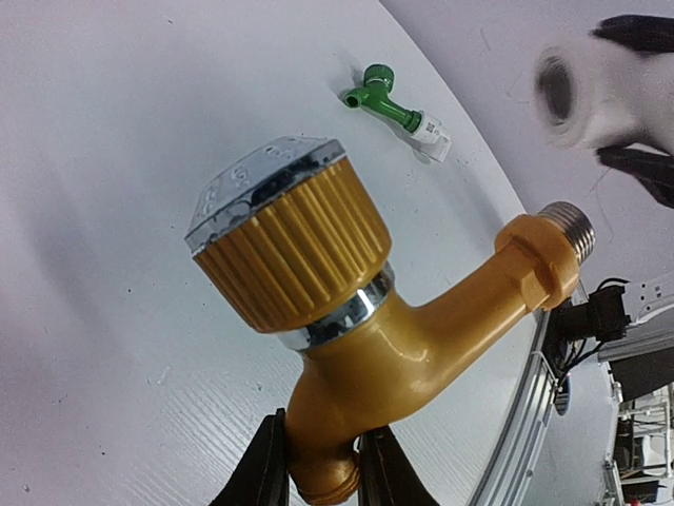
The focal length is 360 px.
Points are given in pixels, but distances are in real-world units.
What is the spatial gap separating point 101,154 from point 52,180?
1.64 inches

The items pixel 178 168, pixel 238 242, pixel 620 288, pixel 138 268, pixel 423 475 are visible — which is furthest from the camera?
pixel 620 288

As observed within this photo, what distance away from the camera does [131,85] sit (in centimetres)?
24.5

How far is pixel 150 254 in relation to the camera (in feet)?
0.72

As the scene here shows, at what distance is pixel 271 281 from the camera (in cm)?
5.9

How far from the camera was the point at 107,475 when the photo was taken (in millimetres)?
156

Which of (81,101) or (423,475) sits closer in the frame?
(81,101)

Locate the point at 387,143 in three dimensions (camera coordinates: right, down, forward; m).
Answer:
(0.071, -0.123, 0.415)

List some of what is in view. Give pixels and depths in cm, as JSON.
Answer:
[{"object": "orange-yellow faucet", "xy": [400, 348], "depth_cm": 7.2}]

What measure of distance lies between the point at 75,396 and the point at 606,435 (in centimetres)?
103.5

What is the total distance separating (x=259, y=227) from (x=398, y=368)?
41 mm

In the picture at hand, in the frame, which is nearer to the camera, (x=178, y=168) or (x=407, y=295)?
(x=178, y=168)

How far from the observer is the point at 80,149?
0.21m

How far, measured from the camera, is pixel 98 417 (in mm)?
166

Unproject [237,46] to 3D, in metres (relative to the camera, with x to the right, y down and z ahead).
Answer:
(-0.095, -0.209, 0.328)

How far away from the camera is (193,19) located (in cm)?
30.5

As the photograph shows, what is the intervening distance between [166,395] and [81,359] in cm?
5.8

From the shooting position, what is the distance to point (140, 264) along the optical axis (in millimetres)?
214
